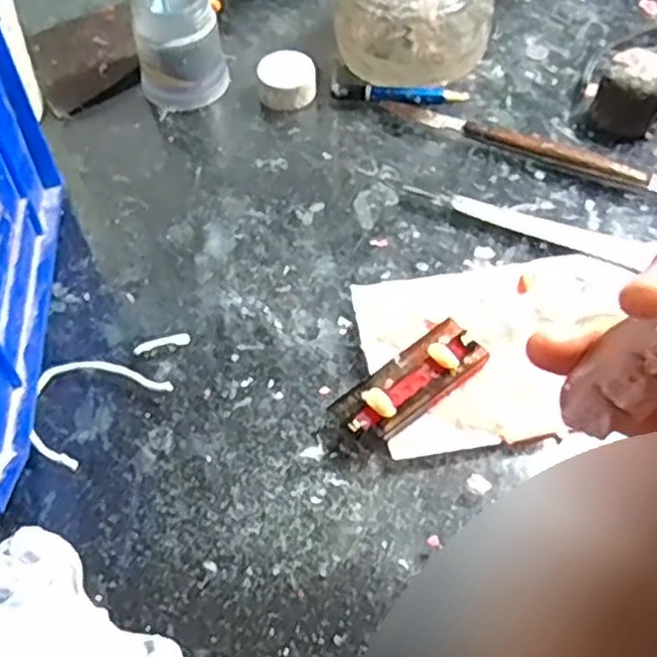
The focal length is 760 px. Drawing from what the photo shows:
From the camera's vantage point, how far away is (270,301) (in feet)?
1.011

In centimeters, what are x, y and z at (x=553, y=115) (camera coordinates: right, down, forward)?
(10.8, -10.3, 37.1)

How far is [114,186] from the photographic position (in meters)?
0.350

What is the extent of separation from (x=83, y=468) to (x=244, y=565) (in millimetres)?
68

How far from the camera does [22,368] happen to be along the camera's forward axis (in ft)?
0.930

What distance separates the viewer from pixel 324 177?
35.0 centimetres

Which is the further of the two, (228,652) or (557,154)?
(557,154)

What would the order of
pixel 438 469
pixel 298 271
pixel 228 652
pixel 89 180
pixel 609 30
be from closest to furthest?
pixel 228 652
pixel 438 469
pixel 298 271
pixel 89 180
pixel 609 30

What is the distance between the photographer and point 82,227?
1.106ft

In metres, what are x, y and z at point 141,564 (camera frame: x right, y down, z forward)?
(-0.062, 0.078, 0.250)

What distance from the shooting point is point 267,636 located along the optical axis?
23.7cm

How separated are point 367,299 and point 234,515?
99mm

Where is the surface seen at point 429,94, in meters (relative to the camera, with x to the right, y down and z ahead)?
(0.049, -0.113, 0.370)

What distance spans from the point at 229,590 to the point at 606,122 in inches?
10.50

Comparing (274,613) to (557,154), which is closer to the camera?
(274,613)

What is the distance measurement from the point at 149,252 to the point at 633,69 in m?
0.228

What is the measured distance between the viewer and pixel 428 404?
27.7cm

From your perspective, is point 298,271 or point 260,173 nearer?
point 298,271

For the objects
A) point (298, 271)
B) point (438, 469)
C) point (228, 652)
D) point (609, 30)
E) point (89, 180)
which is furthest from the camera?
point (609, 30)

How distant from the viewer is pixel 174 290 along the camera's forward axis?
31.3 cm

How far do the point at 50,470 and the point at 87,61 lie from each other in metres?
0.233

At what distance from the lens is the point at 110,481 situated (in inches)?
10.44

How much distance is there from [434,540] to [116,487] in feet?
0.363
